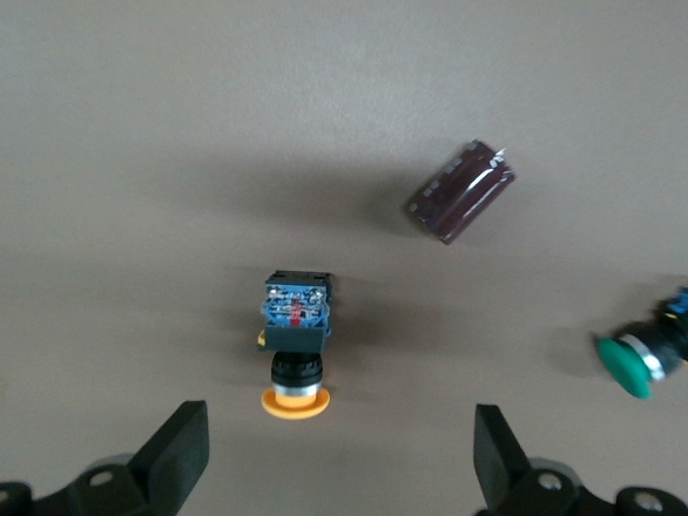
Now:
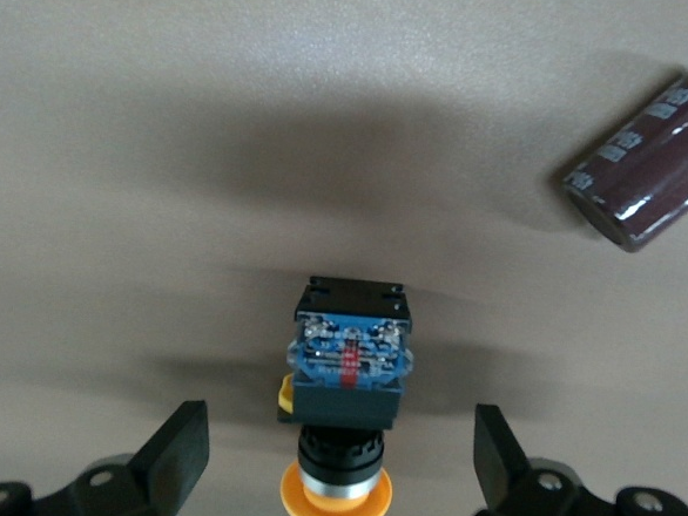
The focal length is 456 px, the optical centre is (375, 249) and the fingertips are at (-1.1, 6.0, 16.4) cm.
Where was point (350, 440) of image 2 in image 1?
[299, 360]
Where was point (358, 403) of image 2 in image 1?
[301, 337]
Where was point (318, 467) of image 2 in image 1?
[281, 377]
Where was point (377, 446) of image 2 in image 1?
[317, 365]
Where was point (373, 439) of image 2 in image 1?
[314, 360]
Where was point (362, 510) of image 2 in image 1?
[309, 406]
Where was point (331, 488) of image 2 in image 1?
[289, 389]
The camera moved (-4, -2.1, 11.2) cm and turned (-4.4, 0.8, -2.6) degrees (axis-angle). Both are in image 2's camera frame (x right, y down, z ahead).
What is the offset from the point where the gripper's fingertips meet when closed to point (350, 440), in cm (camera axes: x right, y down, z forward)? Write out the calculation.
Match in image 1: (299, 360)
Lens distortion: small
Without the rotation = (299, 360) rotated by (4.4, -0.8, 2.6) degrees = (290, 320)
Disparity in y = 320 - 440 = -120 px
Pixels from centre = 320 - 249 = 71 px
Depth = (focal length * move down - pixels from centre * move ahead) / disparity = (456 * (-2.1) - 71 * 11.2) / (-120) = (-957.6 - 795.2) / (-120) = -1752.8 / (-120) = 14.6 cm
Right of the camera = (x - centre x) * depth / focal length = (350 - 375) * 14.6 / 456 = -0.8 cm
Down from the camera = (y - centre y) * depth / focal length = (440 - 249) * 14.6 / 456 = 6.1 cm
From the fingertips = (right, down, depth) - fingertips = (-0.8, 6.1, 14.6) - (-1.1, 6.0, 16.4) = (0.3, 0.1, -1.8) cm
Between the fingers? yes
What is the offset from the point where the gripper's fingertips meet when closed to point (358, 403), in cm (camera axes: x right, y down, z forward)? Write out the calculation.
Match in image 1: (301, 337)
Lens distortion: small
Without the rotation = (301, 337) rotated by (4.4, -0.8, 2.6) degrees = (292, 298)
Disparity in y = 298 - 403 = -105 px
Pixels from centre = 298 - 249 = 49 px
Depth = (focal length * move down - pixels from centre * move ahead) / disparity = (456 * (-2.1) - 49 * 11.2) / (-105) = (-957.6 - 548.8) / (-105) = -1506.4 / (-105) = 14.3 cm
Right of the camera = (x - centre x) * depth / focal length = (358 - 375) * 14.3 / 456 = -0.5 cm
Down from the camera = (y - centre y) * depth / focal length = (403 - 249) * 14.3 / 456 = 4.8 cm
From the fingertips = (right, down, depth) - fingertips = (-0.5, 4.8, 14.3) - (-1.1, 6.0, 16.4) = (0.6, -1.2, -2.1) cm
Between the fingers? maybe
